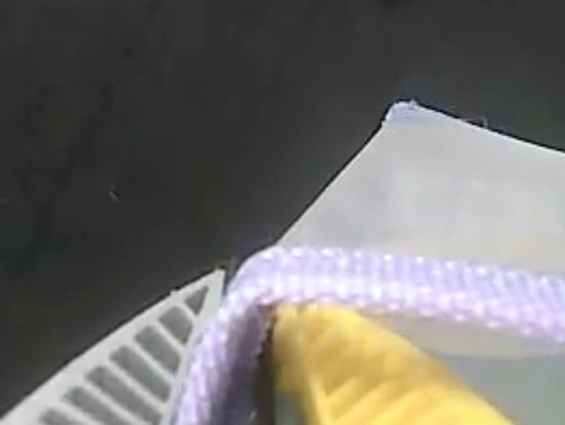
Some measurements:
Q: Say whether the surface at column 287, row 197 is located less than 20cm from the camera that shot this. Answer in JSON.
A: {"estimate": false}
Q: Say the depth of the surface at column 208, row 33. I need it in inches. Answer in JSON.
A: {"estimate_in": 10}
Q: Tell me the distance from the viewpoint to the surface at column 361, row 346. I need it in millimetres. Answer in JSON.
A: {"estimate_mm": 119}
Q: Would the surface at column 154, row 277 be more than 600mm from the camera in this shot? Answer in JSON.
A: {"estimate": false}
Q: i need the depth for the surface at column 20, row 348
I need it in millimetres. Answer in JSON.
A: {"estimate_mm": 264}
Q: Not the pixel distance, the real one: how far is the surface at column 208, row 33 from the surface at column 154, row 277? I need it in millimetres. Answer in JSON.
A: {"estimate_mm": 67}
